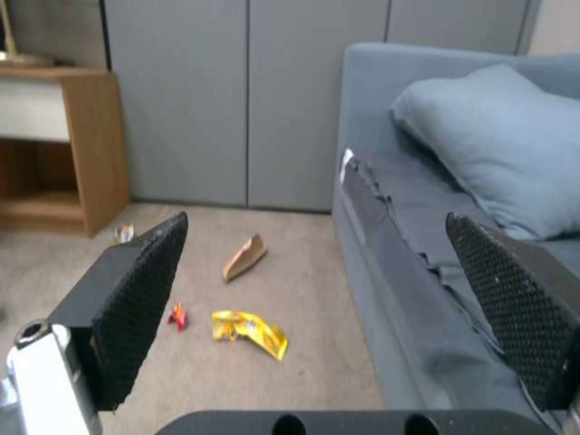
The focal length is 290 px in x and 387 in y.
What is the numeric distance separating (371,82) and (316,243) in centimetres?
50.4

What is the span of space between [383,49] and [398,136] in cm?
25.0

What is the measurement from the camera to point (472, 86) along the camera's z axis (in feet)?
2.837

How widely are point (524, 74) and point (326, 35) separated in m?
0.729

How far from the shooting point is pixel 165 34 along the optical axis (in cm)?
115.6

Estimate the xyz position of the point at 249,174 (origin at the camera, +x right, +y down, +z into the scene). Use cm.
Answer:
(-19.4, -15.0, 136.4)

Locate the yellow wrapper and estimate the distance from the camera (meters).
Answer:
[249, 330], 0.712 meters

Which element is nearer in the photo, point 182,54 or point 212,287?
point 212,287

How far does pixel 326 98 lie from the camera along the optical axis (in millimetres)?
1260

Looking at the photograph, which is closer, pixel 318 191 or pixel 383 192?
pixel 383 192

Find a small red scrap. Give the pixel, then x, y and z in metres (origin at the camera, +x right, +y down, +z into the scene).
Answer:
(177, 316), at (-0.297, 0.193, 0.761)

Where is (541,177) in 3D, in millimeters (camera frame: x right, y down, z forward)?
(497, -60, 583)

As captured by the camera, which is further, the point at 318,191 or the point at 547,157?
the point at 318,191

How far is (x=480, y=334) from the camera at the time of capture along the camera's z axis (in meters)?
0.308

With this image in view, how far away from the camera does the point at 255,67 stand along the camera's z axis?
121.5cm

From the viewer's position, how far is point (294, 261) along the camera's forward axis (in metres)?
1.051

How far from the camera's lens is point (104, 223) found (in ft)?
3.739

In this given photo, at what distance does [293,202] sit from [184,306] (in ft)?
2.338

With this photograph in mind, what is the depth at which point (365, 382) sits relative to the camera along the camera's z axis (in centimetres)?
65.0
